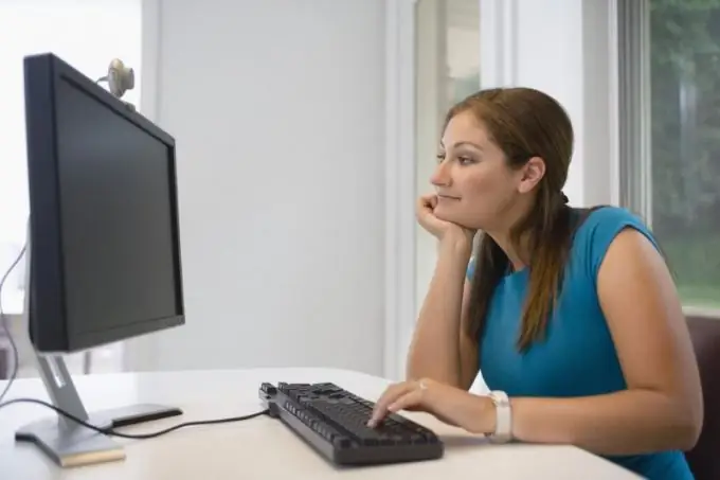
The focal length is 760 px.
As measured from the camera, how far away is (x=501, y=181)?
3.84ft

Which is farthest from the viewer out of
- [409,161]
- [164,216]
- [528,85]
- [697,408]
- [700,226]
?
[409,161]

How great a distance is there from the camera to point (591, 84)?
181 centimetres

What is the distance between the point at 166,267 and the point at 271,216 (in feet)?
6.13

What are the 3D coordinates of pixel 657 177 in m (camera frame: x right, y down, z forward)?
(0.71, -0.15, 1.81)

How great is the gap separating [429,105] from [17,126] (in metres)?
2.07

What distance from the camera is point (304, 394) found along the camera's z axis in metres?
1.06

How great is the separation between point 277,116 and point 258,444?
2.36m

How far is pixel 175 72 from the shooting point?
9.89 feet

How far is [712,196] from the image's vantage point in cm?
164

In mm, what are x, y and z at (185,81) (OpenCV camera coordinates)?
(-693, -632, 3020)

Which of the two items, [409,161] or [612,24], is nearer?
[612,24]

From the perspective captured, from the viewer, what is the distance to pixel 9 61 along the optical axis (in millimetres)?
3691

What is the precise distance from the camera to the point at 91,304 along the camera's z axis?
839mm

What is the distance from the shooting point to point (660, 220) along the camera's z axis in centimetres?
180

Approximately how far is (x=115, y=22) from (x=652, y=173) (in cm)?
280

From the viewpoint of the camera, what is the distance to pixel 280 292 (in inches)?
121

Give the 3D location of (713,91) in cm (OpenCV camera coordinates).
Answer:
(76, -32, 164)

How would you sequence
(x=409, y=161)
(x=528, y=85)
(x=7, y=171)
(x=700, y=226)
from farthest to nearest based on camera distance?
(x=7, y=171) → (x=409, y=161) → (x=528, y=85) → (x=700, y=226)

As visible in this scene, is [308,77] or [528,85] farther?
[308,77]

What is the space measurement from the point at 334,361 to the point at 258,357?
31 centimetres

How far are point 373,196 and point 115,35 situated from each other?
1.58 meters

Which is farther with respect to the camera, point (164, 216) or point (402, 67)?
point (402, 67)
